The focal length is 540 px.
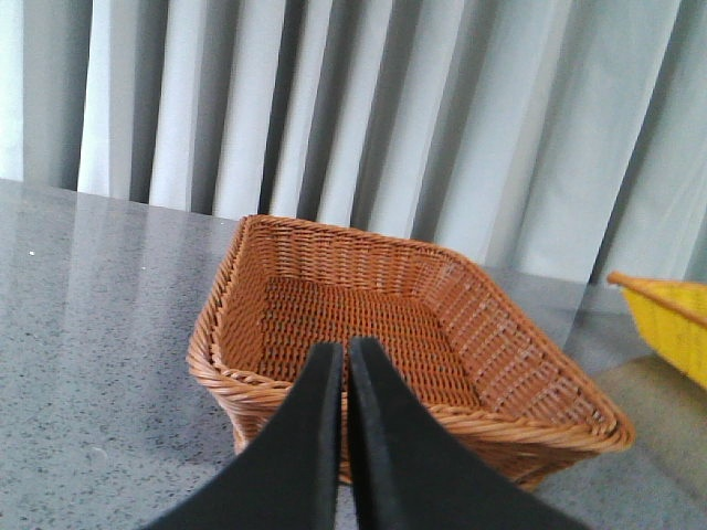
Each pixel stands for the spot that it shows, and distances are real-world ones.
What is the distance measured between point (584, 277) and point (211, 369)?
687mm

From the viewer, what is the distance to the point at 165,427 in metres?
0.31

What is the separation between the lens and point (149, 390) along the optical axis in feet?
1.10

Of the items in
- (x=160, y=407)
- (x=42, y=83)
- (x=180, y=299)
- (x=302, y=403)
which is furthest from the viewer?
(x=42, y=83)

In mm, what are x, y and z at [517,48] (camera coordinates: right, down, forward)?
(208, -247, 696)

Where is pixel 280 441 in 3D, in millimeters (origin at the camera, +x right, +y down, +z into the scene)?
(-10, 27, 76)

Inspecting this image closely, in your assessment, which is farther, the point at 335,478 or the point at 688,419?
the point at 688,419

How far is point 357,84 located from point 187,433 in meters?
0.52

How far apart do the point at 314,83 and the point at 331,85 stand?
0.03 meters

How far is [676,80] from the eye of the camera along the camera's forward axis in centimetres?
72.0

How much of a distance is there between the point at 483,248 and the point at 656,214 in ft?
0.79

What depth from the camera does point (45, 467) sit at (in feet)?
0.86

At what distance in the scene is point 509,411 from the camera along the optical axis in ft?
1.20

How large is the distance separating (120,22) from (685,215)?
0.77 meters

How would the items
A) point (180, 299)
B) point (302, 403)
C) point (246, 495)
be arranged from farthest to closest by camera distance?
1. point (180, 299)
2. point (302, 403)
3. point (246, 495)

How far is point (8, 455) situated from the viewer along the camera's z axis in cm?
26.3

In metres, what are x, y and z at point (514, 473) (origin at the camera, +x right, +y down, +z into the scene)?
(0.085, 0.122, 0.290)

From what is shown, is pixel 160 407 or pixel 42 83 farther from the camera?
pixel 42 83

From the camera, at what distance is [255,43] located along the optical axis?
2.240 feet

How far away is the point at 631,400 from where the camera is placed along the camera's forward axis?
0.49 meters

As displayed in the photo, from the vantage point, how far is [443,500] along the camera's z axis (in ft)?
0.20

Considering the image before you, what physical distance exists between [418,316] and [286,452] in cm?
45.2

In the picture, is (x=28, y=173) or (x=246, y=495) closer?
(x=246, y=495)
